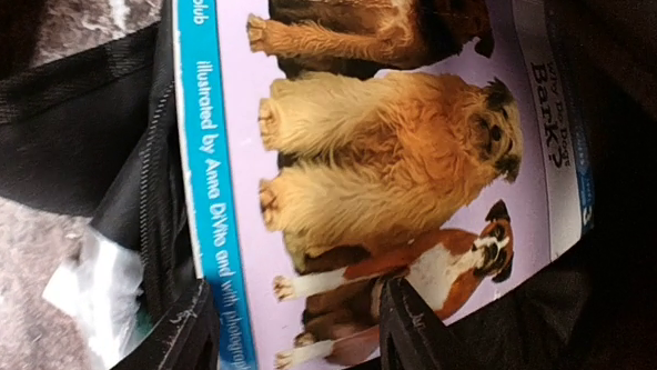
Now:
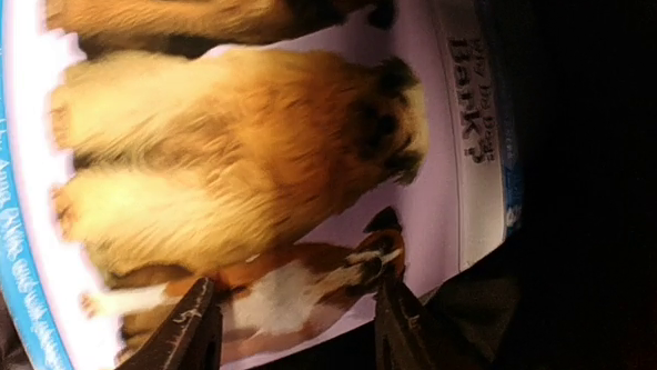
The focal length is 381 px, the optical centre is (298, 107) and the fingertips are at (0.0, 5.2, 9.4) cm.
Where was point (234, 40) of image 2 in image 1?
[391, 65]
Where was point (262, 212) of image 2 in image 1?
[418, 202]
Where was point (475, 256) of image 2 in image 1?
[561, 248]
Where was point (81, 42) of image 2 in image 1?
[280, 64]
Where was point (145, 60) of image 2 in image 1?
[332, 79]
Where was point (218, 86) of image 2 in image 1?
[385, 100]
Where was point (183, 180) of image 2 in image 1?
[364, 175]
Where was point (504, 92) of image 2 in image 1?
[574, 108]
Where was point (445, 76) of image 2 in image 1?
[531, 94]
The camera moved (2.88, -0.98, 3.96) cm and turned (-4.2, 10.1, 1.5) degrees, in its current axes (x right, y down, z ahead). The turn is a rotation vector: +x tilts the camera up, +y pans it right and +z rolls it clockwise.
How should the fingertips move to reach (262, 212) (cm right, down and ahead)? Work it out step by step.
Same point in image 1: (418, 202)
Lens distortion: too large to triangulate
Depth ≈ 10.4 cm
Right of the camera = (x - centre x) * depth / focal length = (262 - 298) * 10.4 / 381 = -1.0 cm
Down from the camera = (y - centre y) * depth / focal length = (212 - 107) * 10.4 / 381 = 2.9 cm
From the fingertips = (right, down, depth) - fingertips = (-1.0, 2.9, 10.4) - (0.0, 5.2, 9.4) = (-1.0, -2.3, 1.0) cm
Between the fingers? no
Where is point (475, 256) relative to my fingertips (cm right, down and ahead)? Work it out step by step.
Same point in image 1: (561, 248)
Lens distortion: too large to triangulate
Depth ≈ 15.0 cm
Right of the camera ≈ 8.0 cm
Down from the camera ≈ 6.7 cm
From the fingertips = (right, down, depth) - fingertips = (8.0, 6.7, 15.0) - (0.0, 5.2, 9.4) = (8.0, 1.5, 5.6) cm
Between the fingers? no
